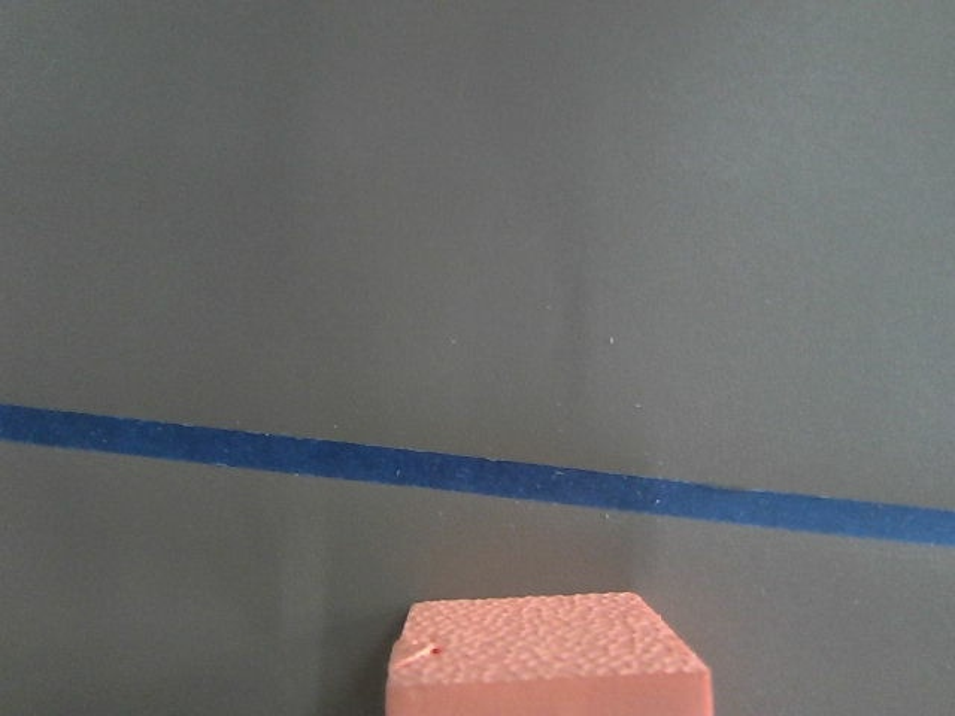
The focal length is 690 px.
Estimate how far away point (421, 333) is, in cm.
19.0
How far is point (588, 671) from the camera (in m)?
0.124
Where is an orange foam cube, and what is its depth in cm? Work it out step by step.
Position in the image: (582, 655)
Edges: (391, 654), (694, 654)
Apparent span = 694 - 391 = 303 px
Real span ~ 5.9 cm
Distance from the camera = focal length * real span / apparent span = 690 * 5.9 / 303 = 13.4 cm
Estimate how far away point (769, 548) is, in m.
0.184
